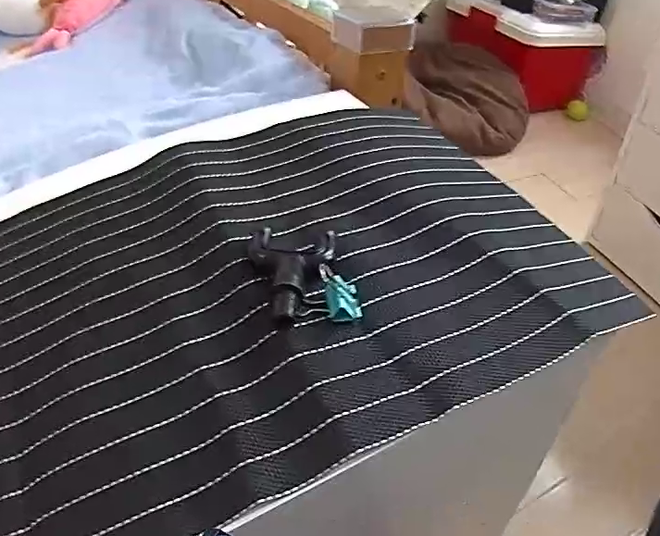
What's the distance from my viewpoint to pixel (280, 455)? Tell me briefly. The camera is separated from pixel (280, 455) by 0.238 metres.
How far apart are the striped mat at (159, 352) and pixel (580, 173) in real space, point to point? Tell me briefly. Going straight from the striped mat at (159, 352) to pixel (580, 173) covers 1.365 metres.
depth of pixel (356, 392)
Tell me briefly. Pixel (356, 392) is at a depth of 0.263 metres.
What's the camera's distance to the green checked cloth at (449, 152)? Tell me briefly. I'd need a view that shows the green checked cloth, and this one doesn't.
